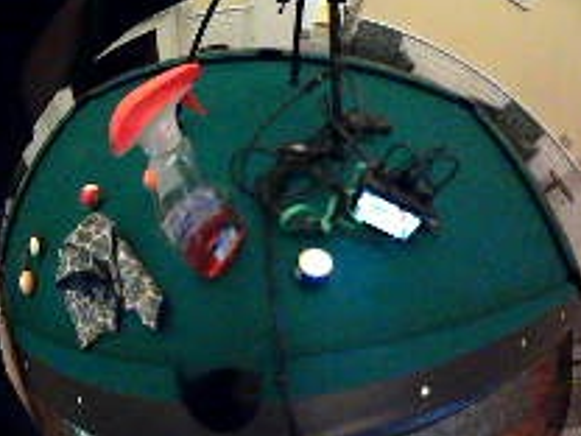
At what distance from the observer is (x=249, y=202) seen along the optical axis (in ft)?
1.266

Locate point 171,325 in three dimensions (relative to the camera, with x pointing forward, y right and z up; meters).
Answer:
(0.283, -0.179, -0.148)

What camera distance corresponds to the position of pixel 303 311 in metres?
0.304

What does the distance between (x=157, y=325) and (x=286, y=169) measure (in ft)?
1.090

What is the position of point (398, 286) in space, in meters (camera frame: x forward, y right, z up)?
(0.329, 0.171, -0.110)

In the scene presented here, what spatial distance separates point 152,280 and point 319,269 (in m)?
0.242

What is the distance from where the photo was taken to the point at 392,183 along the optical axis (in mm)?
311

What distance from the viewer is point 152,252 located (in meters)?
0.332

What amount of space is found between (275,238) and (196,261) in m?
0.128

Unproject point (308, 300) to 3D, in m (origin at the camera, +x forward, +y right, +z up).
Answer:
(0.313, 0.024, -0.117)

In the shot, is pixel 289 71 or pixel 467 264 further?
pixel 289 71

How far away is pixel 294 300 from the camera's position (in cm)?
31.1

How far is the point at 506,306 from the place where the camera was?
0.312 metres

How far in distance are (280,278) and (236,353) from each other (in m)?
0.126

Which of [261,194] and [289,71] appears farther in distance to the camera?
[289,71]

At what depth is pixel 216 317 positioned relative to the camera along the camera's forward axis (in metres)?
0.295

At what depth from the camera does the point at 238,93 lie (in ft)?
1.801

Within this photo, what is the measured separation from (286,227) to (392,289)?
196mm

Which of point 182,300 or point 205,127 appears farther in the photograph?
point 205,127

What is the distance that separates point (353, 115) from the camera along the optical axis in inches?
19.80

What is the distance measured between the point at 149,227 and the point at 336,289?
1.074 ft
